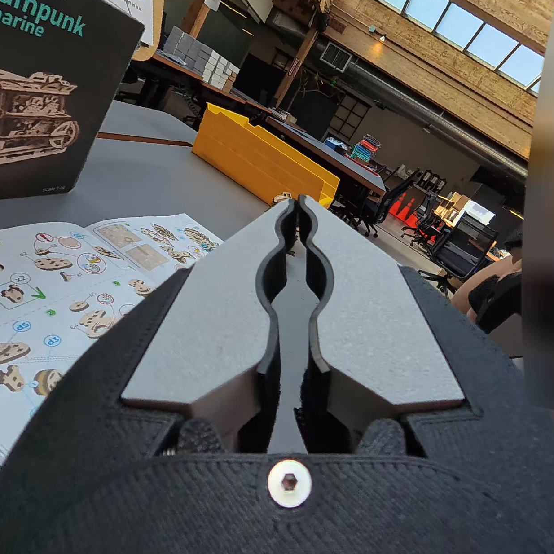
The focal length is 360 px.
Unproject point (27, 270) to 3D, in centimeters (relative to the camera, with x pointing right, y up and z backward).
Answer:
(-15.5, 0.8, -24.0)

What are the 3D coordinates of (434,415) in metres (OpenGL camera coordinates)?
(0.028, -0.023, -0.065)

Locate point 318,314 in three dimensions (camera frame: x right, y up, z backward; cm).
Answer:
(1.0, -0.7, -8.4)

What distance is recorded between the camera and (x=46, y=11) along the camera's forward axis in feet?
0.71

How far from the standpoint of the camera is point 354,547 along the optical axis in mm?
49

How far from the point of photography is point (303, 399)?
11.53 inches

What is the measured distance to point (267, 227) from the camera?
112 millimetres

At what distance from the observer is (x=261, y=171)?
2.242ft

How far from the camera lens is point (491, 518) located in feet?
0.16

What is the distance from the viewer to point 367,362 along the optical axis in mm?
73

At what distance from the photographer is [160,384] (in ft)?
0.24

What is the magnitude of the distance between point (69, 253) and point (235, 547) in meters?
0.27

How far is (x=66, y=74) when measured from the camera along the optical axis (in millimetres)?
259
